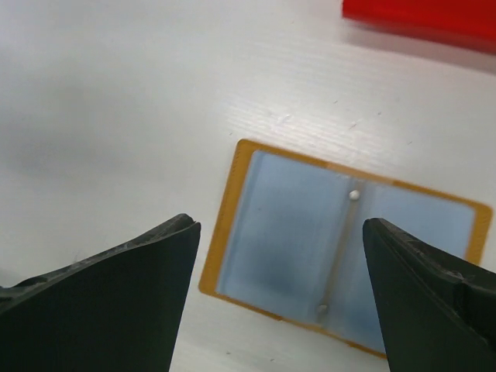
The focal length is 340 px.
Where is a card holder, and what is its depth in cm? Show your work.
Location: (348, 248)
Endpoints: (323, 333), (366, 173)
Span in pixels = sqrt((366 - 323)**2 + (333 - 173)**2) = 166 px
Physical span ~ 10.2 cm
Distance from the camera = focal length * physical span / span in pixels = 340 * 10.2 / 166 = 20.9 cm
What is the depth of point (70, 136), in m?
0.242
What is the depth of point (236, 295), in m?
0.215
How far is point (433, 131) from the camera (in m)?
0.203
